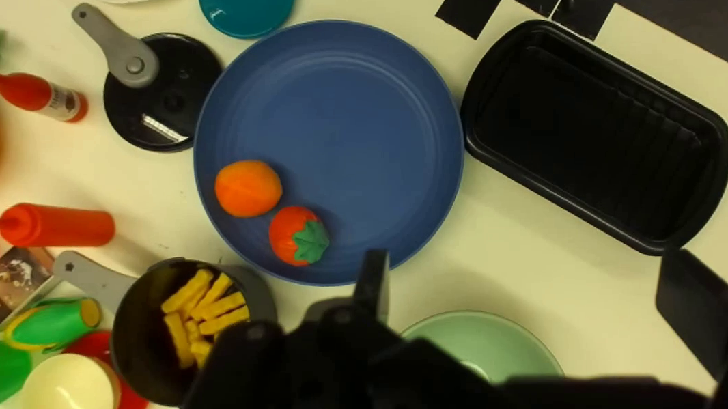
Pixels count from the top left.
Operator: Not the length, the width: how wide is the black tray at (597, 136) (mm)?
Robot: The true width of the black tray at (597, 136) is 155mm.
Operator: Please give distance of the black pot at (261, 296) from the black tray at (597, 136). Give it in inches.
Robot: Between the black pot at (261, 296) and the black tray at (597, 136), the distance is 14.1in.
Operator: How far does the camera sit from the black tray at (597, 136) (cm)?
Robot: Relative to the camera, the black tray at (597, 136) sits at a depth of 49.9cm.
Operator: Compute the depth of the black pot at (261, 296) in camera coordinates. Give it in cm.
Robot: The black pot at (261, 296) lies at roughly 46.1cm from the camera.
